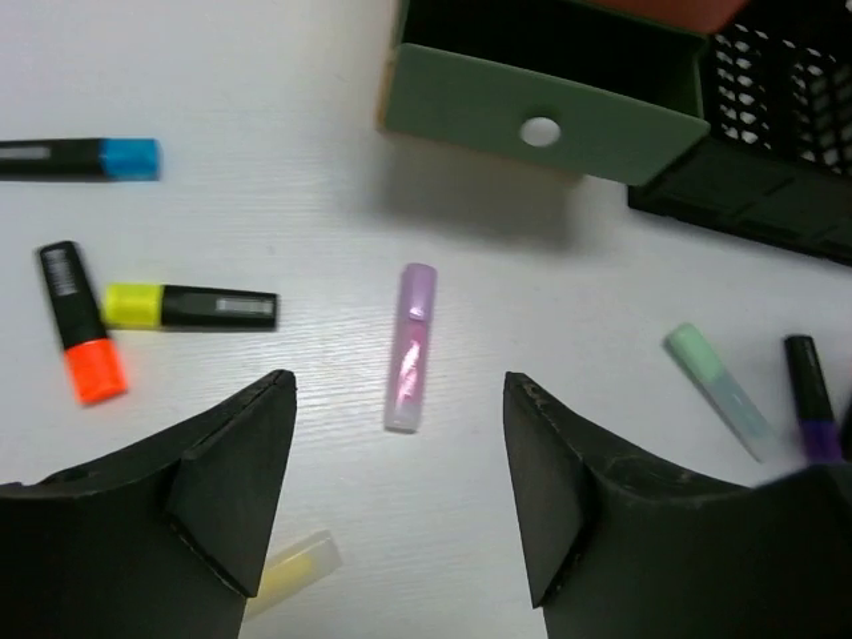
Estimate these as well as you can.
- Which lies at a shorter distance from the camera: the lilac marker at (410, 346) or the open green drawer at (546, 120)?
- The open green drawer.
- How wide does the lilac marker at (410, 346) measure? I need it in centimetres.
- 2.4 centimetres.
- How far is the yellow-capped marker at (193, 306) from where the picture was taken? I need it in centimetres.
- 33.1 centimetres.
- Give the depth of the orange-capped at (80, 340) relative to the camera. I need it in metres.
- 0.311 metres.
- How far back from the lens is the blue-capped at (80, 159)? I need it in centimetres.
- 34.4 centimetres.
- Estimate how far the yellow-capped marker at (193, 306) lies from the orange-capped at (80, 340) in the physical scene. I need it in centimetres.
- 6.7 centimetres.
